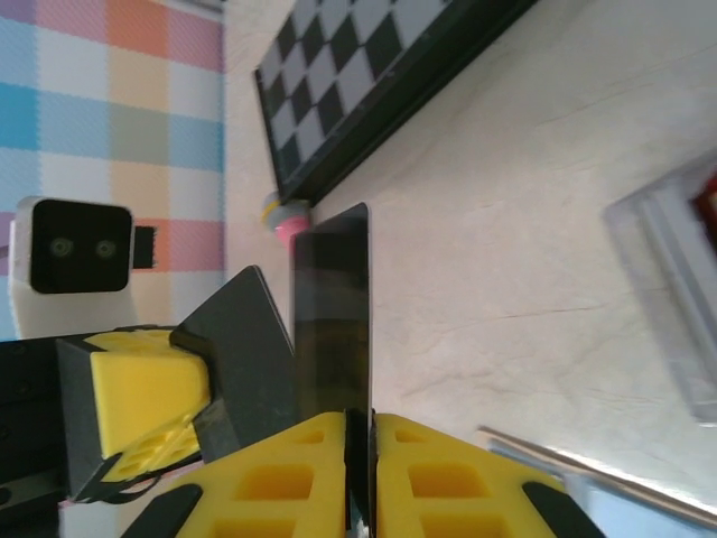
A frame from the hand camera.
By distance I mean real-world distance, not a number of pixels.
Q: Please estimate how far the spot at pixel (x=566, y=147) lies from the spot at pixel (x=650, y=197).
A: Roughly 9.7 cm.
Q: Which is the more distant of the spot at pixel (x=343, y=172) and the spot at pixel (x=143, y=164)?
A: The spot at pixel (x=143, y=164).
Q: which is deeper the spot at pixel (x=560, y=33) or the spot at pixel (x=304, y=270)
A: The spot at pixel (x=560, y=33).
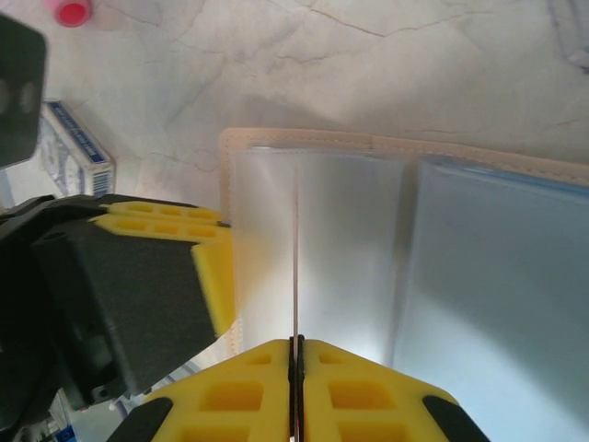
Q: Please estimate how far the spot at pixel (x=322, y=140) lies from the spot at pixel (x=344, y=399).
A: Roughly 9.1 cm.
Q: Which is the more distant of the spot at pixel (x=61, y=275) and the spot at pixel (x=344, y=399)?
A: The spot at pixel (x=61, y=275).
Q: which is deeper the spot at pixel (x=322, y=140) or the spot at pixel (x=542, y=191)
A: The spot at pixel (x=322, y=140).
